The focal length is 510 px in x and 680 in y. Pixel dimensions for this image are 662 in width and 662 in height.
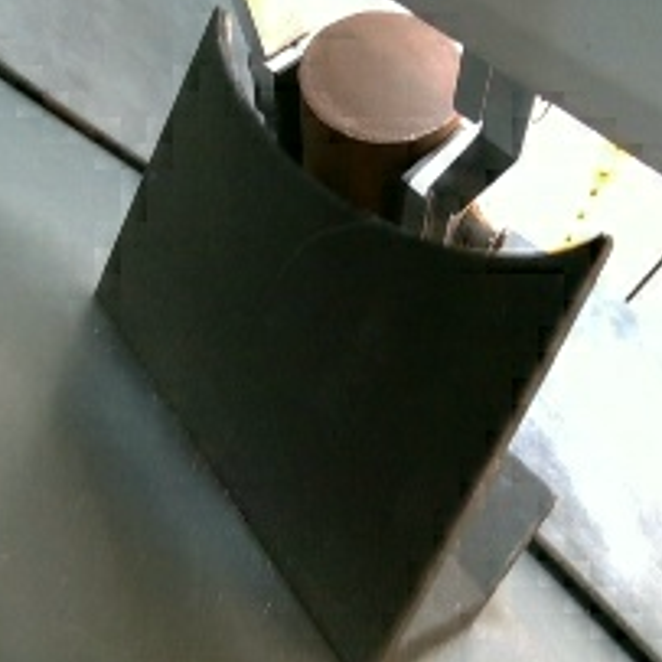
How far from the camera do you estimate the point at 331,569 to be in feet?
0.34

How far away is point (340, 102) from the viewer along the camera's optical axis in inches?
4.73

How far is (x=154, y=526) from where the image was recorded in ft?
0.30

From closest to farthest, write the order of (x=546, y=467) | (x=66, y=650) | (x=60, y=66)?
(x=66, y=650) < (x=546, y=467) < (x=60, y=66)

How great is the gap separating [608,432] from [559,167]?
0.27 meters

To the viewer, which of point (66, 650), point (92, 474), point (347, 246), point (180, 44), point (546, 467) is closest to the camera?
point (66, 650)

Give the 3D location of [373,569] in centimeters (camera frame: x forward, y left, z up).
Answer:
(9.8, -0.8, -3.5)

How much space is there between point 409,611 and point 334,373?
1.52 inches

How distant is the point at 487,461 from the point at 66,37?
40.1 centimetres

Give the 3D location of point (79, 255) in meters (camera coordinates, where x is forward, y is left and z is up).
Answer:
(0.177, 0.088, 0.020)

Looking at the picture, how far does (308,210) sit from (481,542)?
102mm

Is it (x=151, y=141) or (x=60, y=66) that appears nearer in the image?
(x=60, y=66)

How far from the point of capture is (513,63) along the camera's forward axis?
0.07 m

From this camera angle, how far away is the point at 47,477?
0.08 meters

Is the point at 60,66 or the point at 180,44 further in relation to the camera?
the point at 180,44

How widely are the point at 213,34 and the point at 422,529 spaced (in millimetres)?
119

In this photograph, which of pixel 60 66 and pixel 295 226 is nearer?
pixel 295 226

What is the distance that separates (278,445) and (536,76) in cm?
7.4

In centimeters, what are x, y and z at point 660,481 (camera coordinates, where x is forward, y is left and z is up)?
(30.9, -20.0, -6.8)

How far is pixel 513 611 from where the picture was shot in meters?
0.19

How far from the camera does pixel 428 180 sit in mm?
111

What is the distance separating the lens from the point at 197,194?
0.465ft

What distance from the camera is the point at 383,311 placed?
0.347ft
